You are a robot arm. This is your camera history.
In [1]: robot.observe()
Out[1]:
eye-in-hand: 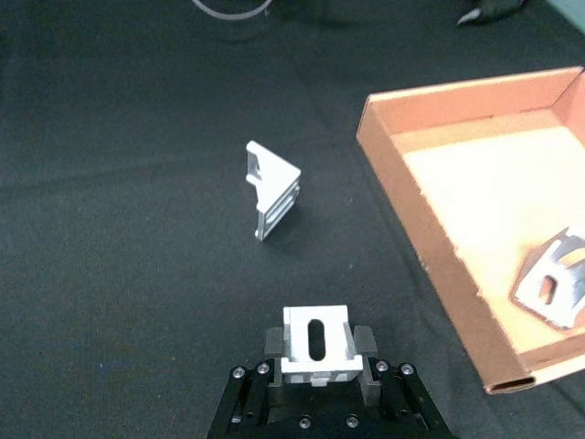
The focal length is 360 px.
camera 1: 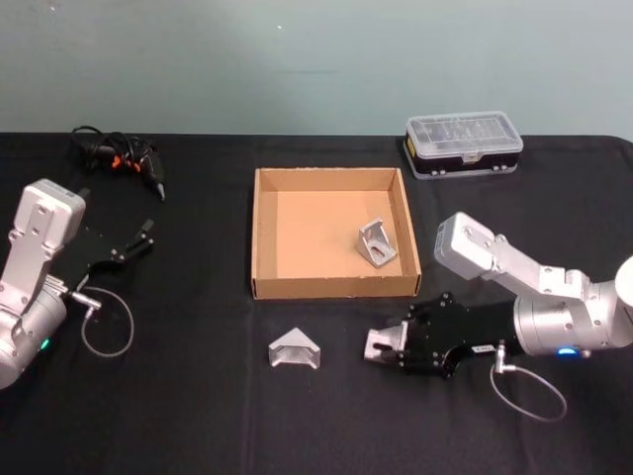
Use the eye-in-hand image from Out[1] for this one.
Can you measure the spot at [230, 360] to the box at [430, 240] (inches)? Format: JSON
{"answer_in": 5.4}
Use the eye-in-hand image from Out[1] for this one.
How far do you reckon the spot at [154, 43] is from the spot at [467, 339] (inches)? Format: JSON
{"answer_in": 13.6}
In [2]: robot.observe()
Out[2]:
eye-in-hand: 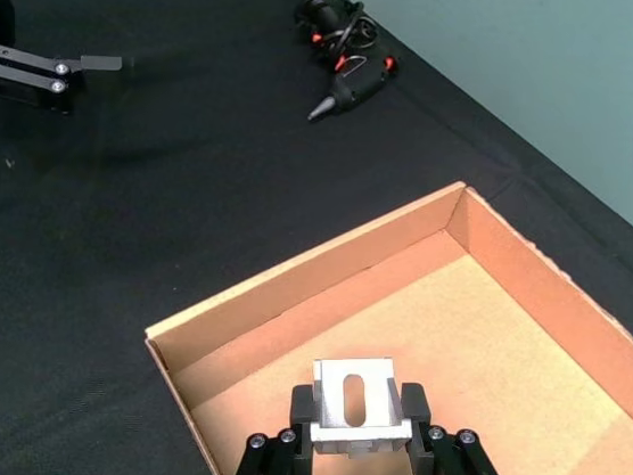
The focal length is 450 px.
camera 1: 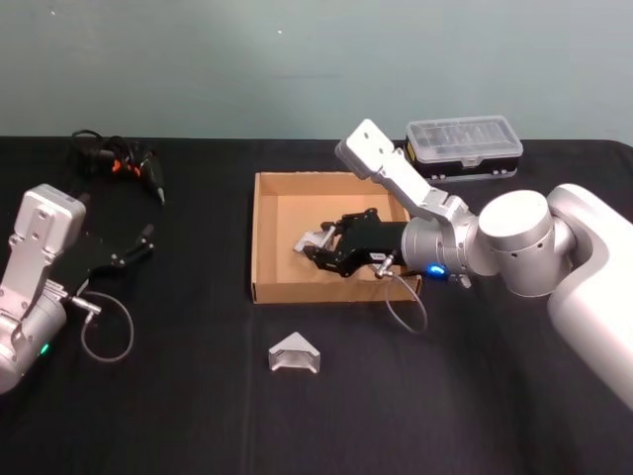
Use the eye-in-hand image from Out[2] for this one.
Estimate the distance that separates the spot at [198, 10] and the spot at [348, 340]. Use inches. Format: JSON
{"answer_in": 14.8}
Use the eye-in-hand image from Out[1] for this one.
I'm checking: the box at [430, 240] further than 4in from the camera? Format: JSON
{"answer": true}
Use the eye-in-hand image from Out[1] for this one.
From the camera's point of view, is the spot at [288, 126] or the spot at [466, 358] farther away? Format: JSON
{"answer": "spot at [288, 126]"}
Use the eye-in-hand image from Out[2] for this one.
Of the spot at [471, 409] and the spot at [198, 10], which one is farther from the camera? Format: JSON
{"answer": "spot at [198, 10]"}
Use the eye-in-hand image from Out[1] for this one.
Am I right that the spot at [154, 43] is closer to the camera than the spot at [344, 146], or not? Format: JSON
{"answer": false}
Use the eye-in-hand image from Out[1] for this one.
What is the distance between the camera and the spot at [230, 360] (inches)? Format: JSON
{"answer_in": 7.6}
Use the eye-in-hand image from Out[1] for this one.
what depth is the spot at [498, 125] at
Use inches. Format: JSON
{"answer_in": 12.3}
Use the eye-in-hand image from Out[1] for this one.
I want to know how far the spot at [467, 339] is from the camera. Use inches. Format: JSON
{"answer_in": 8.1}
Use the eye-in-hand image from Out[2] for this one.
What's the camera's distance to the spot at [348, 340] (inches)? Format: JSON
{"answer_in": 9.6}
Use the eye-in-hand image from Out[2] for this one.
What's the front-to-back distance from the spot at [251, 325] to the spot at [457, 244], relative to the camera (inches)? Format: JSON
{"answer_in": 2.3}
